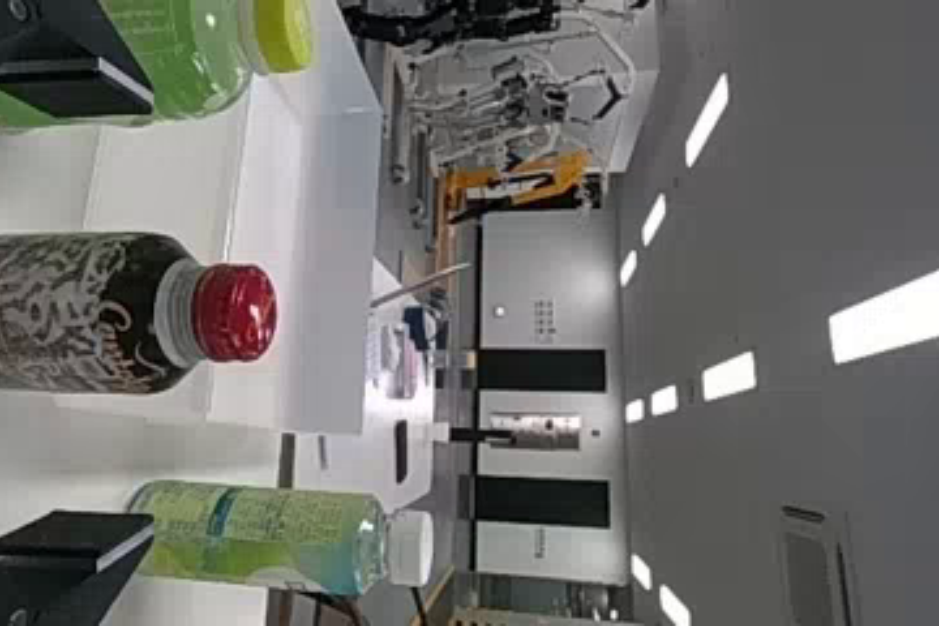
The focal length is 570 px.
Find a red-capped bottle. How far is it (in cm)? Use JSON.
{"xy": [69, 314], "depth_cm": 20.4}
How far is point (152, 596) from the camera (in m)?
0.380
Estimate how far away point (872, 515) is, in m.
2.760
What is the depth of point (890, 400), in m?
2.615
